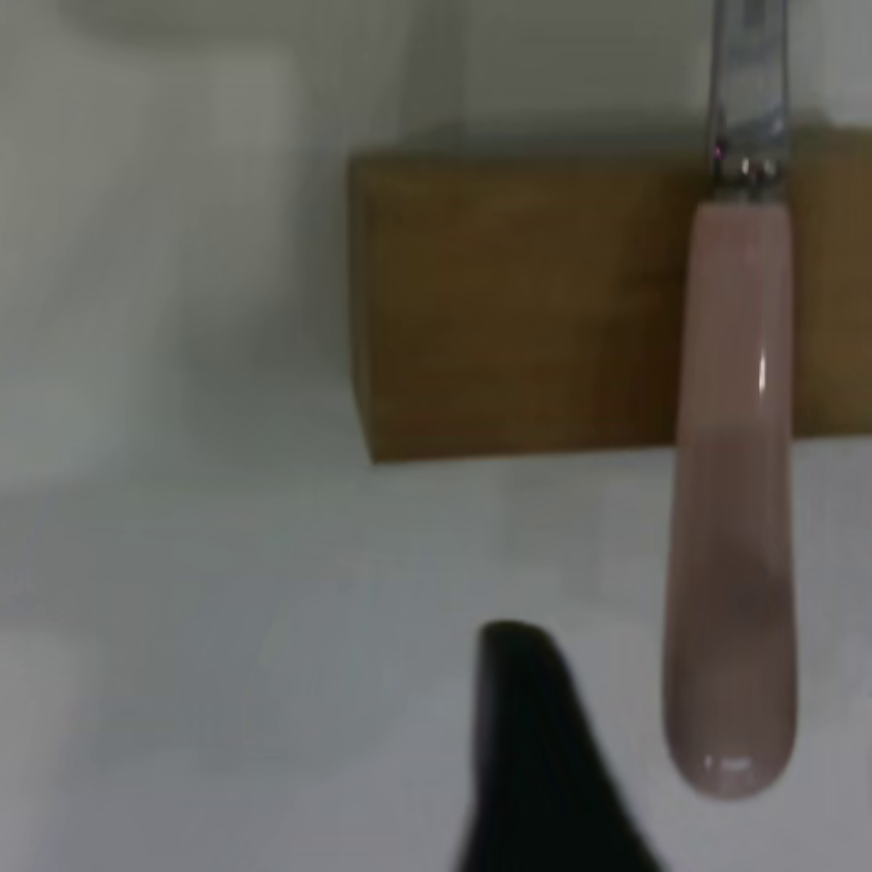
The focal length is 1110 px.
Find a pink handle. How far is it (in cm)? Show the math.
Location: (729, 594)
Endpoints: (731, 204), (731, 796)
Size in pixels = 796 − 204 = 592 px
Actual size ≈ 6.4 cm
Distance from the camera = focal length × actual size ÷ size in pixels = 1110 × 6.4 ÷ 592 = 12.0 cm
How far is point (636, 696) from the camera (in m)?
0.182
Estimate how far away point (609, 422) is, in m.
0.138
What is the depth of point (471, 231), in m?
0.131
